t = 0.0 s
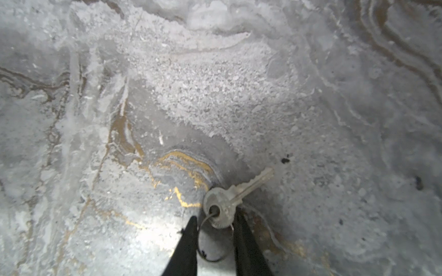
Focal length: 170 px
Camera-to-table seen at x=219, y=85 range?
about 9.8 cm
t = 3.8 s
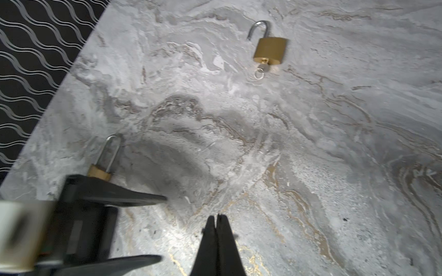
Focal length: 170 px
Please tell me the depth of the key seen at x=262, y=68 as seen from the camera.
about 30.2 cm
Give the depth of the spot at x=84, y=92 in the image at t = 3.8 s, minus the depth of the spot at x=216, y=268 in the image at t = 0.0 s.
34.1 cm
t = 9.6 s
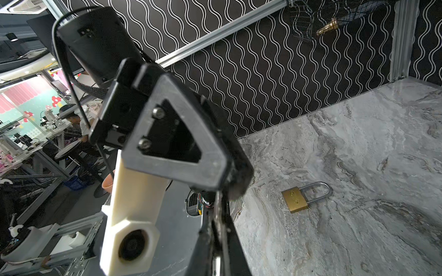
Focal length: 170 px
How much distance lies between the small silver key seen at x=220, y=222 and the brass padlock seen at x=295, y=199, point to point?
about 42.3 cm
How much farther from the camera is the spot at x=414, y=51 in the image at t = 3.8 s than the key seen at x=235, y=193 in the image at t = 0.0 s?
13.9 cm
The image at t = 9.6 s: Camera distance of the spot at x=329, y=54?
about 63.4 cm
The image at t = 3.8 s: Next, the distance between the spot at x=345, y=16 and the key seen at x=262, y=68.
about 15.3 cm
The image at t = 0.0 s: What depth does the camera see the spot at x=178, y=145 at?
about 10.3 cm
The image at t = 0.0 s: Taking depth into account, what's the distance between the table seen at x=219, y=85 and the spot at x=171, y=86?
about 2.9 cm
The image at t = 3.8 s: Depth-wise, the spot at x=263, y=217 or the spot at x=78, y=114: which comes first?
the spot at x=263, y=217
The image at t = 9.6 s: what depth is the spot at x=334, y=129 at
about 58.3 cm
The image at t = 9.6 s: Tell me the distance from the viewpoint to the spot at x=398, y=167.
about 42.4 cm
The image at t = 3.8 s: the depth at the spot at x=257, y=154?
about 27.3 cm
